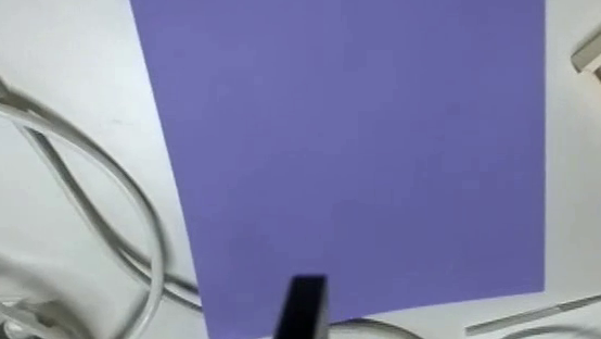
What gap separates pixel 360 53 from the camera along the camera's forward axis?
52.6 cm

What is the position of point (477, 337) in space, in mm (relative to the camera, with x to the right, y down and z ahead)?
(143, 135, 622)

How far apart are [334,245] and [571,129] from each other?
19.0 cm

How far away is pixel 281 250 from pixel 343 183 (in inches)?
2.81

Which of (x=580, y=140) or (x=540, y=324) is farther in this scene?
(x=540, y=324)

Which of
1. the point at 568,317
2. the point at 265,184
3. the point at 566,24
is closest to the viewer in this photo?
the point at 566,24

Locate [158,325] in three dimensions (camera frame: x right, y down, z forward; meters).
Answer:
(-0.107, 0.120, 0.619)

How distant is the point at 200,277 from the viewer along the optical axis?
0.601m

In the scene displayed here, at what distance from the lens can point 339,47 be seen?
1.719 ft

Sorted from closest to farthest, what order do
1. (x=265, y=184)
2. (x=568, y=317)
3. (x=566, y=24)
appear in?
(x=566, y=24), (x=265, y=184), (x=568, y=317)

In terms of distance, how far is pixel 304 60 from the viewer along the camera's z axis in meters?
0.529

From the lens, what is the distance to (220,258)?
59.5cm

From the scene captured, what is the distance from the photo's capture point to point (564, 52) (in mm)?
521

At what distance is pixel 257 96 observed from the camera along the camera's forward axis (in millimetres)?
540

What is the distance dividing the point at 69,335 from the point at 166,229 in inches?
4.31

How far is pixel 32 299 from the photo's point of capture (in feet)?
2.013

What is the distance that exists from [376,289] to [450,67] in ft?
0.598

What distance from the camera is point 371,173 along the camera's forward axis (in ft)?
1.845

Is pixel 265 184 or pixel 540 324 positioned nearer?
pixel 265 184

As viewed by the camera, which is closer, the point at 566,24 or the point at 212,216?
the point at 566,24

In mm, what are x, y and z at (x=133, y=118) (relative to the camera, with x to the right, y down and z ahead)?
(-109, -33, 550)

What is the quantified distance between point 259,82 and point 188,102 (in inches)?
1.96

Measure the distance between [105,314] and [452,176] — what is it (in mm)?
282
